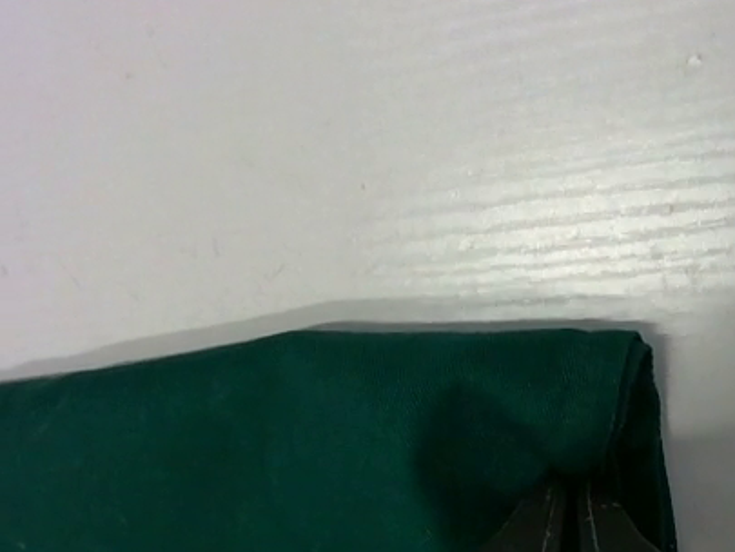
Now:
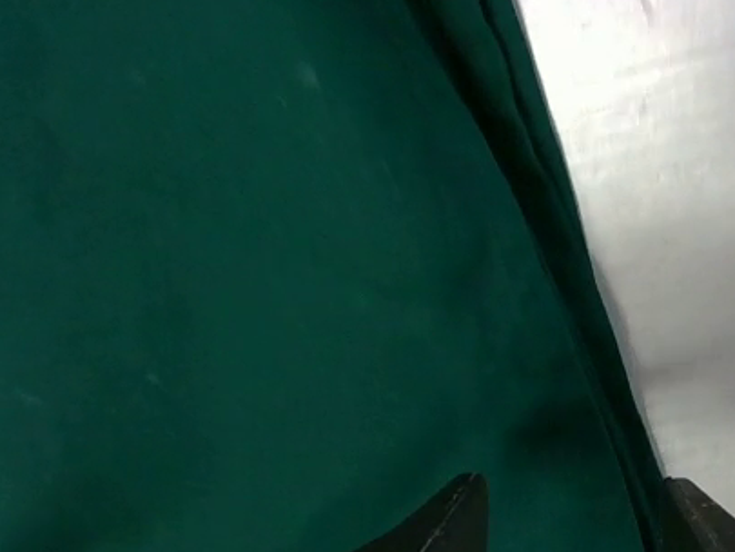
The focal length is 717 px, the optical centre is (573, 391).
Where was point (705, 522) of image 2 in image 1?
on the gripper
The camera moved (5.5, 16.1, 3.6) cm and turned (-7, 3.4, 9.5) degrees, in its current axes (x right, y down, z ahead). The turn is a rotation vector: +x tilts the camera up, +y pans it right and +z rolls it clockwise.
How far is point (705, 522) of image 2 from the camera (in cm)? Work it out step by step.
Same point in image 1: it moves with the camera, so can't triangulate
Depth: about 11.2 cm
